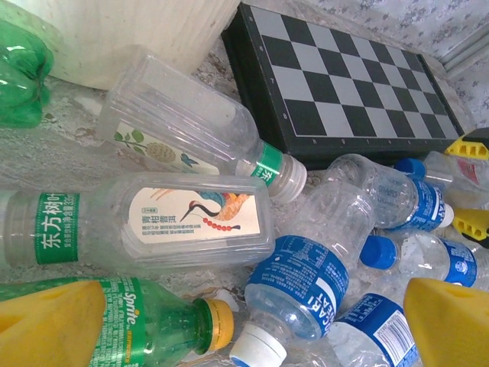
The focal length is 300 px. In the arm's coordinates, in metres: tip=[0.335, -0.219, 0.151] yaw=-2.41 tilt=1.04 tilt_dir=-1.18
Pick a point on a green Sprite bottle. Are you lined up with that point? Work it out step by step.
Green Sprite bottle: at (145, 325)
Where the gripper would land if lowered straight down: (173, 317)
Gap right in the picture ≈ -0.015 m
Gap up in the picture ≈ -0.005 m
Picture right, in the arm's axes = (cos(yaw), sin(yaw)) = (cos(-2.41), sin(-2.41)) = (-0.744, -0.668)
Picture up, in the arm's axes = (-sin(yaw), cos(yaw)) = (0.668, -0.744)
Move = gap right * picture right + gap up * picture up = -0.015 * (-0.744, -0.668) + (-0.005) * (0.668, -0.744) = (0.008, 0.014) m
New position = tip + move = (0.335, -0.219) + (0.008, 0.014) = (0.343, -0.205) m
Length of the move = sqrt(0.008^2 + 0.014^2) = 0.016 m
Lined up (within 0.02 m)? 0.016 < 0.02, so yes
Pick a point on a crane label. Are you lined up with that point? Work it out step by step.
Crane label: at (153, 225)
Where the gripper would land if lowered straight down: (173, 317)
Gap right in the picture ≈ -0.021 m
Gap up in the picture ≈ 0.043 m
Picture right, in the arm's axes = (cos(yaw), sin(yaw)) = (cos(-2.41), sin(-2.41)) = (-0.744, -0.668)
Picture up, in the arm's axes = (-sin(yaw), cos(yaw)) = (0.668, -0.744)
Move = gap right * picture right + gap up * picture up = -0.021 * (-0.744, -0.668) + 0.043 * (0.668, -0.744) = (0.044, -0.018) m
New position = tip + move = (0.335, -0.219) + (0.044, -0.018) = (0.379, -0.237) m
Length of the move = sqrt(0.044^2 + (-0.018)^2) = 0.048 m
Lined up (within 0.02 m)? 0.048 >= 0.02, so no
